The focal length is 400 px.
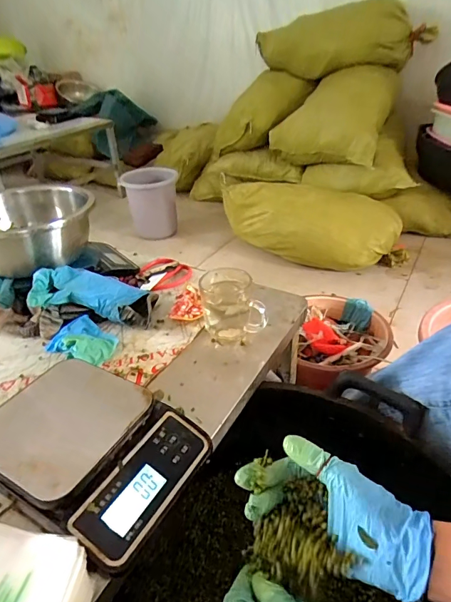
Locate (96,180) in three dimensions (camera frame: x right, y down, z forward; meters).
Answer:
(-0.743, -0.696, 2.328)

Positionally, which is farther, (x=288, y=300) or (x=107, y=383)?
(x=288, y=300)

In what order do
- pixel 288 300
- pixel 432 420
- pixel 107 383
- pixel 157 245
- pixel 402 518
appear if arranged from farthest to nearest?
pixel 157 245 → pixel 288 300 → pixel 432 420 → pixel 107 383 → pixel 402 518

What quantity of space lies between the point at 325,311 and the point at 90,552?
986 mm

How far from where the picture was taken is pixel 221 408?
0.48m

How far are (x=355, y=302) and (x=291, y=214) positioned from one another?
0.54m

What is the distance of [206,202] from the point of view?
213.8cm

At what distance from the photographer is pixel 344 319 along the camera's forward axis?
1.20 metres

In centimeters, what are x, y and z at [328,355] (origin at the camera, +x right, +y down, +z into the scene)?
(27.2, 14.4, 105.4)

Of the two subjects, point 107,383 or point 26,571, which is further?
point 107,383

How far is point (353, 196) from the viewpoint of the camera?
65.19 inches

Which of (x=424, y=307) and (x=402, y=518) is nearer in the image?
(x=402, y=518)

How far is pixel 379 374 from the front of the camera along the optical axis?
22.45 inches

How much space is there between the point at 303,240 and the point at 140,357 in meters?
1.13

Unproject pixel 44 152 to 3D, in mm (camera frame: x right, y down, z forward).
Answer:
(-1060, -871, 2373)

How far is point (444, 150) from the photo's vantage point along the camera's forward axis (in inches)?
64.17

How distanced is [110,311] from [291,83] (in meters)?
1.80

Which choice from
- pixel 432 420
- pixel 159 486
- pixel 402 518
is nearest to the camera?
pixel 402 518

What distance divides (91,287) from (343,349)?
673mm

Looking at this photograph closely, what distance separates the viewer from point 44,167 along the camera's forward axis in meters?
2.44

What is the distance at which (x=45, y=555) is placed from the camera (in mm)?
332

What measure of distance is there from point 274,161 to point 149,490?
1709 mm

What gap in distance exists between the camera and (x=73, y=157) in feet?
7.78
